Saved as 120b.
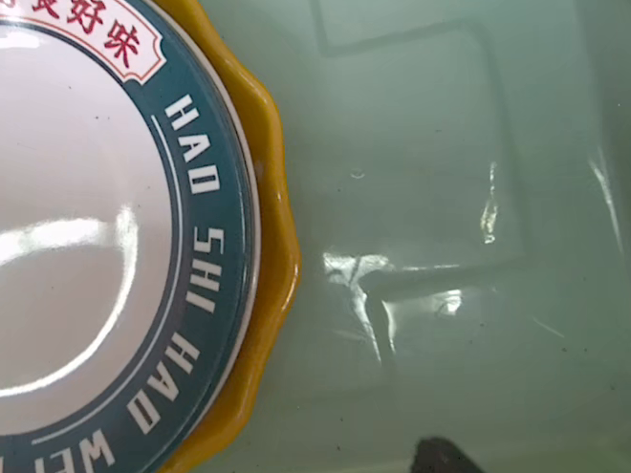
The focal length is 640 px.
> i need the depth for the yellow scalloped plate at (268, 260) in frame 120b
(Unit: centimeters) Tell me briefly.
Approximately 22.4cm.
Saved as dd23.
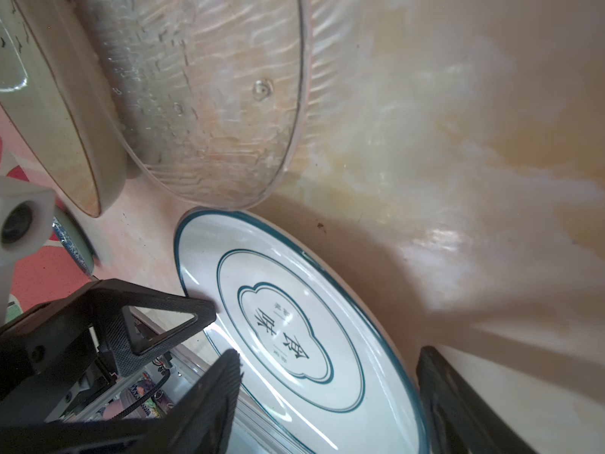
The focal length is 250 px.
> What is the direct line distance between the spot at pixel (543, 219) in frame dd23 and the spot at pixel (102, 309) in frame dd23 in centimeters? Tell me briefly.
approx 24.5cm
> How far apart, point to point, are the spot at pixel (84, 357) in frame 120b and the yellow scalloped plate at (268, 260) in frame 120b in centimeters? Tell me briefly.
6.9cm
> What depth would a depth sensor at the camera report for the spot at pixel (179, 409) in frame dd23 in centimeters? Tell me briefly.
About 7.0cm.
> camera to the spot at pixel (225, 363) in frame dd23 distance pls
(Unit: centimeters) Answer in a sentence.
The depth is 8.7cm.
